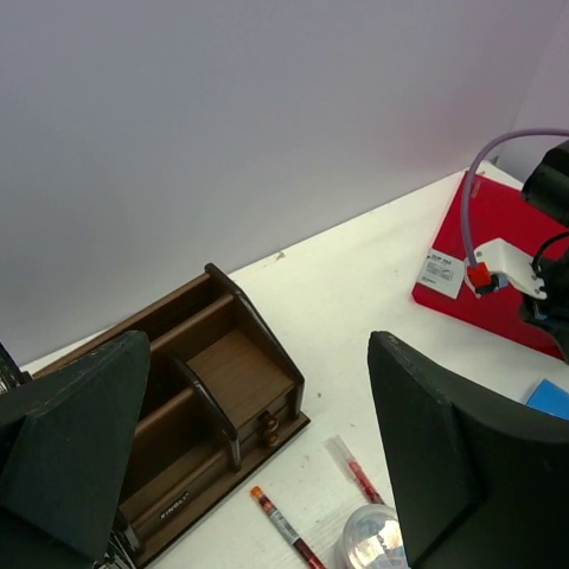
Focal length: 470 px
Distance from the claw tips to the brown wooden organizer at (202, 402) is estimated at 24.4 cm.
